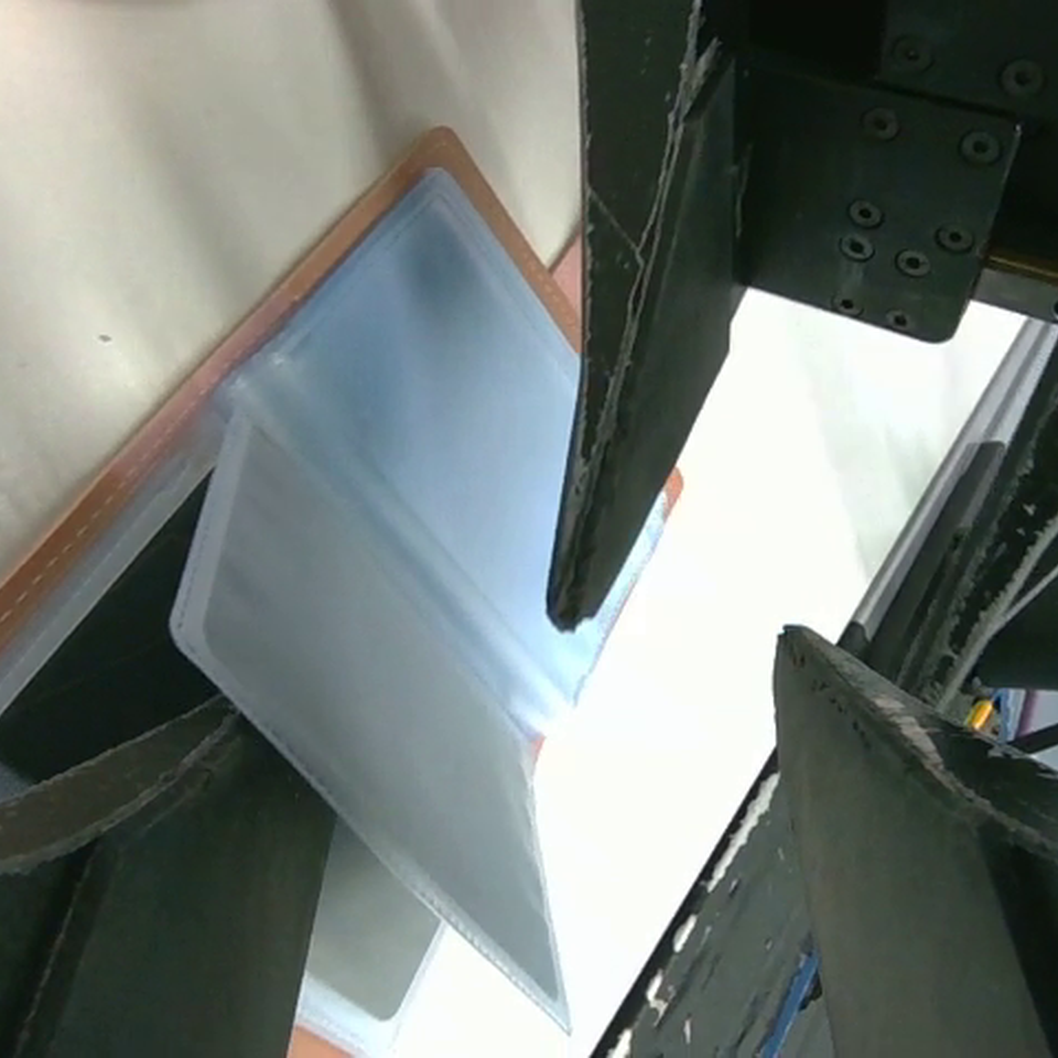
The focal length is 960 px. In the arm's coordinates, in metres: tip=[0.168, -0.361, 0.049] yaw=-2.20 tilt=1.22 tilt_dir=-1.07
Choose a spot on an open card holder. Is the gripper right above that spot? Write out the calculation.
Open card holder: pixel (441, 331)
Where the gripper would land: (436, 652)
Offset right in the image ≈ 0.002 m
Offset up in the image ≈ 0.060 m
Image right, in the arm's axes = (cos(yaw), sin(yaw)) = (cos(-2.20), sin(-2.20)) = (-0.589, -0.808)
Image up, in the arm's axes = (-sin(yaw), cos(yaw)) = (0.808, -0.589)
Move = offset right * image right + offset up * image up = 0.002 * (-0.589, -0.808) + 0.060 * (0.808, -0.589) = (0.047, -0.037) m
Goal = tip + move = (0.168, -0.361) + (0.047, -0.037) = (0.215, -0.398) m
Length of the move = sqrt(0.047^2 + (-0.037)^2) = 0.060 m
Lined up (within 0.02 m)? 0.060 >= 0.02, so no
